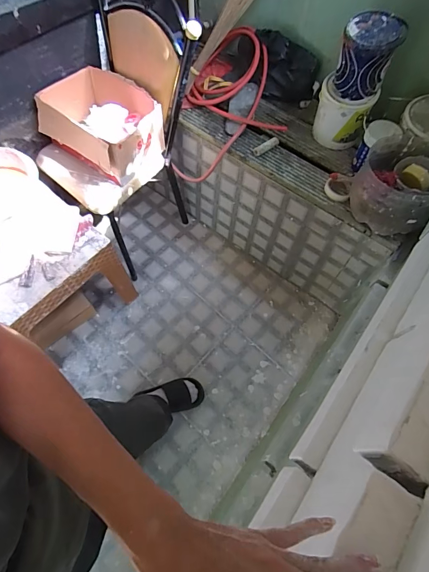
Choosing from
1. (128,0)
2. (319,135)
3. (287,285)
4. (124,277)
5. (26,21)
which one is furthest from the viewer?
(287,285)

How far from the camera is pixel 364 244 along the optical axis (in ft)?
3.709

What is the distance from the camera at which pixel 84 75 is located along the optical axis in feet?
3.809

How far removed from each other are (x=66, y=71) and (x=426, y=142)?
1.126 metres

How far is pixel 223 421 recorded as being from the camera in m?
1.340

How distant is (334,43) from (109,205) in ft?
3.044

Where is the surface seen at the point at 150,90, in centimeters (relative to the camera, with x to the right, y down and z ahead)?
(-20.6, -63.0, 111.4)

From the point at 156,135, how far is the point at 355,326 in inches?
34.23

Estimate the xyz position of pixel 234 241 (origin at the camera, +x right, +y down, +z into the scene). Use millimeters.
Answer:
(93, -211, 1632)

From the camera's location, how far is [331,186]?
1.138 m

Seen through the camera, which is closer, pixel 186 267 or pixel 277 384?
pixel 277 384

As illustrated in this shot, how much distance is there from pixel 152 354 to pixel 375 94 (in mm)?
1194

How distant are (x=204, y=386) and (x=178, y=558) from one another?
1143 millimetres

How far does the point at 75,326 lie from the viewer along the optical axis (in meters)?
1.437

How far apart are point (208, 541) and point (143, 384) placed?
115.3cm

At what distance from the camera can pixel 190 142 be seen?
1316 millimetres

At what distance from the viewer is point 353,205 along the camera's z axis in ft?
3.473

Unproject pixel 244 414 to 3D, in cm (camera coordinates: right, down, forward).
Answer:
(11.5, 48.3, 134.7)

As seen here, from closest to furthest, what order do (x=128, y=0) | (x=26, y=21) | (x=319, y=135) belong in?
(x=26, y=21), (x=128, y=0), (x=319, y=135)

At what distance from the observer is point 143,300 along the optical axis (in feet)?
4.999

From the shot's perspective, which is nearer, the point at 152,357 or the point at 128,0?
the point at 128,0

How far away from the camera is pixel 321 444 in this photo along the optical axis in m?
0.596

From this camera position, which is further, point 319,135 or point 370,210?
point 319,135
